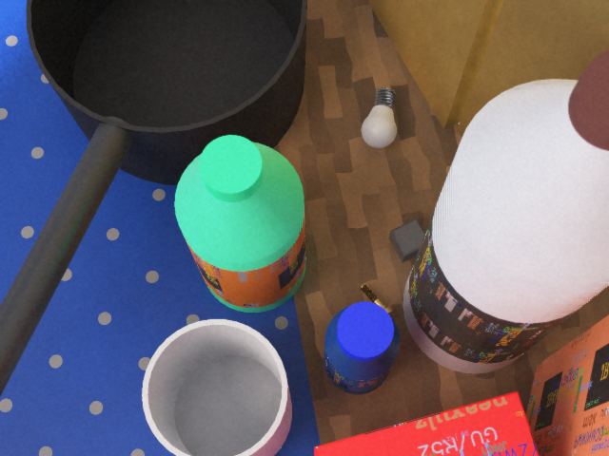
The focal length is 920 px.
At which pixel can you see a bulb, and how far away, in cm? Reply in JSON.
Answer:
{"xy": [381, 120], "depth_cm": 60.6}

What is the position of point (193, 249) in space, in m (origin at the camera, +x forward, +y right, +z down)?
(0.490, -0.059, 0.011)

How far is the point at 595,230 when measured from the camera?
33.7 centimetres

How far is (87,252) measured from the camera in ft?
1.991

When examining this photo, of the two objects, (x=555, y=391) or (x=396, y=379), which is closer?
(x=555, y=391)

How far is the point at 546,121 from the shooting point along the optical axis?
32.5 centimetres

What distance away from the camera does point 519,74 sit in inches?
20.29

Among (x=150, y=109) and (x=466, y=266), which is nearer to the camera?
(x=466, y=266)

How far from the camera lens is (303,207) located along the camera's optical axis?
48.5cm

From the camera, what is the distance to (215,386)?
0.575 meters

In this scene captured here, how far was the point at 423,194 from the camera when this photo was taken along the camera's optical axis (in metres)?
0.615

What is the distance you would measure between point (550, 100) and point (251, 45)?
0.350 meters

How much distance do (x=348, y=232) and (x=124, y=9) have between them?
230 mm

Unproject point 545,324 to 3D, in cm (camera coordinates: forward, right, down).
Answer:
(43.7, 11.5, 4.6)

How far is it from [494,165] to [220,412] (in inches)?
11.38

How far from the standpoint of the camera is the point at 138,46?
64.7 centimetres

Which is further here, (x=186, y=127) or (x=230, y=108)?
(x=230, y=108)

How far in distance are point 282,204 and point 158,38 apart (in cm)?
23.5
